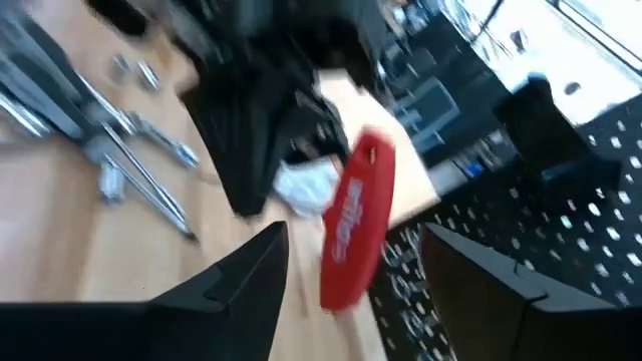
How far does the spot at pixel column 614, row 191 lie from the point of view of this shot?
Answer:
about 0.30 meters
Camera-to-spot at pixel column 127, row 160 range?
Answer:
about 0.27 meters
For the spot at pixel column 240, row 17 and the spot at pixel column 600, row 51, whose distance to the camera is larger?
Answer:
the spot at pixel column 600, row 51
Would the spot at pixel column 575, row 39 be farther from the viewpoint than the spot at pixel column 432, row 231?
Answer:
yes
The spot at pixel column 385, row 315 is how far from the camera?
Answer:
about 0.43 meters
I'm wondering how far the spot at pixel column 575, row 39 is from the spot at pixel column 600, row 51.
Answer:
about 0.26 meters
how far away is the spot at pixel column 385, row 315 from the spot at pixel column 432, row 231
Answer:
about 0.37 meters
